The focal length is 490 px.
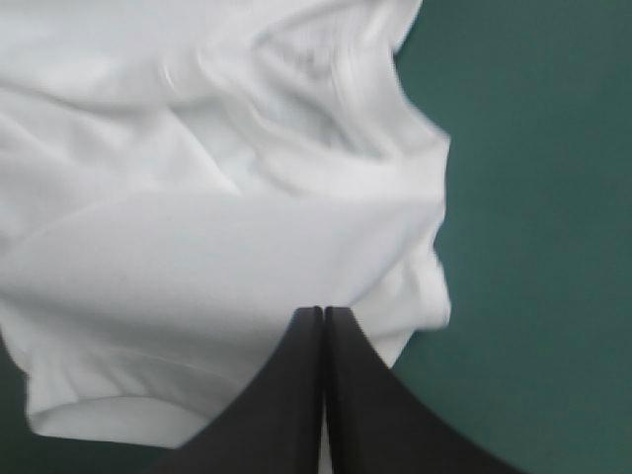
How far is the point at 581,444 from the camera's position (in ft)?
0.70

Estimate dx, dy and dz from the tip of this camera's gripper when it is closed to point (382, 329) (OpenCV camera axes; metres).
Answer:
(0.029, 0.020, 0.097)

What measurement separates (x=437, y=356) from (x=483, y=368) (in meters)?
0.02

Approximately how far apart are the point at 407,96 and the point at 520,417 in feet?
0.53

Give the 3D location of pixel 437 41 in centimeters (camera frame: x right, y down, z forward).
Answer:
(6.5, -9.1, 26.1)

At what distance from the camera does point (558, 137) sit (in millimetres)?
245

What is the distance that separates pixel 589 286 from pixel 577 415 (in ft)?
0.19

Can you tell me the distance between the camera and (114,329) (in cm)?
22.6

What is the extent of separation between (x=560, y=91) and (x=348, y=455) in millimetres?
241

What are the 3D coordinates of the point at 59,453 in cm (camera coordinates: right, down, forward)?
(-11.6, 11.0, 22.4)

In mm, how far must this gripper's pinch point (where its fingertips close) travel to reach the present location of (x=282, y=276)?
101

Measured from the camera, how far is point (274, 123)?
24.2cm

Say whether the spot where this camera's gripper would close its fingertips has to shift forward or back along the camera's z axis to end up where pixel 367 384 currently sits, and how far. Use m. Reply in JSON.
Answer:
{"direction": "back", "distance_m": 0.040}

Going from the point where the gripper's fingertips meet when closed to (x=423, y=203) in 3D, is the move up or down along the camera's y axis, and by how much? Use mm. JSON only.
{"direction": "up", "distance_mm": 37}

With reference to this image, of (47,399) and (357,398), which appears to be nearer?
(357,398)

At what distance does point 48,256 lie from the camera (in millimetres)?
231

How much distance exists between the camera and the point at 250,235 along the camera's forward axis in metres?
0.23

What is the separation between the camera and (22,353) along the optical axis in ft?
0.76

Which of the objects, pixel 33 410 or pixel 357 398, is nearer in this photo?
pixel 357 398

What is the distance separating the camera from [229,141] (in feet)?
0.81

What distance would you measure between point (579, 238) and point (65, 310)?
24.3cm

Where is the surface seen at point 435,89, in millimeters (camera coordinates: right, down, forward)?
(63, -65, 256)

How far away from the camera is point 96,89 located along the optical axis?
0.26m

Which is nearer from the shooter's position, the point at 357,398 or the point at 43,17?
the point at 357,398

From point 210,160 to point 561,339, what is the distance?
18.6 cm
